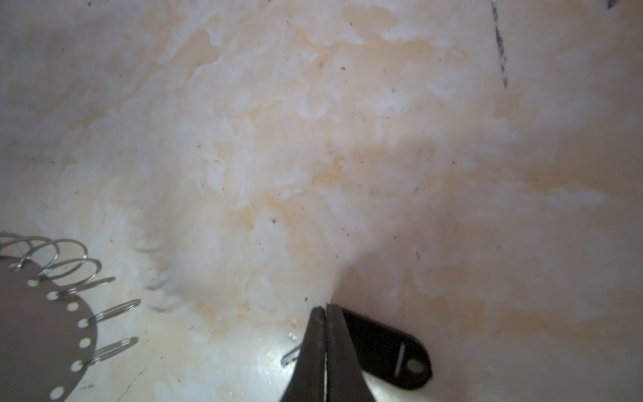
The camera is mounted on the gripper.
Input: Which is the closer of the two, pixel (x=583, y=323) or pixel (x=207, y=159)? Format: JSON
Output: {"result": "pixel (x=583, y=323)"}
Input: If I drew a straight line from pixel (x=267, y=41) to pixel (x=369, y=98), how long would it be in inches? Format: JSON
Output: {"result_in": 2.8}
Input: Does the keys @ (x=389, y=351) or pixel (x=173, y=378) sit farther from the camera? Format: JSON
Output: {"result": "pixel (x=173, y=378)"}
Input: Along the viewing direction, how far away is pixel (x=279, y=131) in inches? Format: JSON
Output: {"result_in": 4.8}
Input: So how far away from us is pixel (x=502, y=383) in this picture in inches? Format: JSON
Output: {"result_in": 3.3}
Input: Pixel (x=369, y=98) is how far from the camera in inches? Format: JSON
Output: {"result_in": 4.2}
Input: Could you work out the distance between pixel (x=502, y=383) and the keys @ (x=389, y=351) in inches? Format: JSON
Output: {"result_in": 1.6}
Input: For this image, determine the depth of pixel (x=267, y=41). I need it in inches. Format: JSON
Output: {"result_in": 5.1}
